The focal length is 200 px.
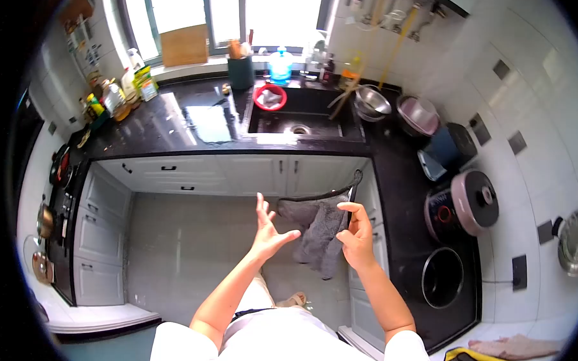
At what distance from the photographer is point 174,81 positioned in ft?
3.396

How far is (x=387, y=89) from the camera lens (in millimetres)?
1184

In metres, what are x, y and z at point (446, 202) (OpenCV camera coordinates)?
(0.610, 0.087, 0.582)

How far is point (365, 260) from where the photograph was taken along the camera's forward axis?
30.8cm

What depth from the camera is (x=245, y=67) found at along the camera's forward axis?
0.960m

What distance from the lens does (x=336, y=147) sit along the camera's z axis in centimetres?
88.5

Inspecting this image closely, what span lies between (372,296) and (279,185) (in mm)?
983

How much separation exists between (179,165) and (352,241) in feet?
3.656

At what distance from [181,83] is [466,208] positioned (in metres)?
1.679

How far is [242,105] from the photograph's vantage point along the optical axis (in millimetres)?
1135

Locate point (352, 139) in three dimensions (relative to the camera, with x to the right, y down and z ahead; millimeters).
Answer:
(310, -205, 926)

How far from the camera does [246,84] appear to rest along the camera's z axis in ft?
3.348

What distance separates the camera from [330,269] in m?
0.398

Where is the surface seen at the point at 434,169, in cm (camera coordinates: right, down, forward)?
(71.6, -5.7, 78.0)

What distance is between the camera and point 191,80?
3.500ft

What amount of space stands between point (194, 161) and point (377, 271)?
1.068m
